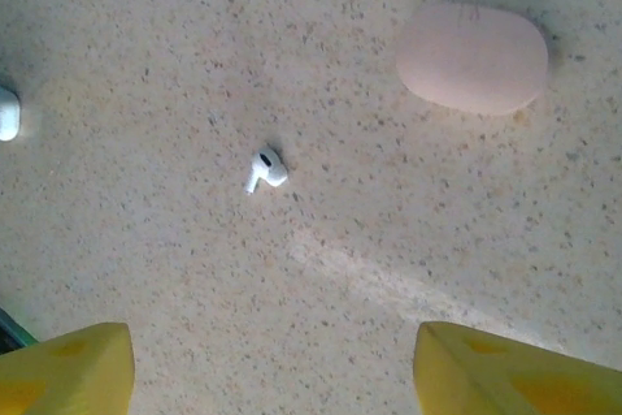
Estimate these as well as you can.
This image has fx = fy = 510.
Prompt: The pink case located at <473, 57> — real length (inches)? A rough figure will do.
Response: About 2 inches.

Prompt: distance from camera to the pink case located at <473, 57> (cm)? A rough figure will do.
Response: About 20 centimeters.

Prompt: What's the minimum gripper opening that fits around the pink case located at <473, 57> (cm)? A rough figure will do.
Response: About 4 centimeters.

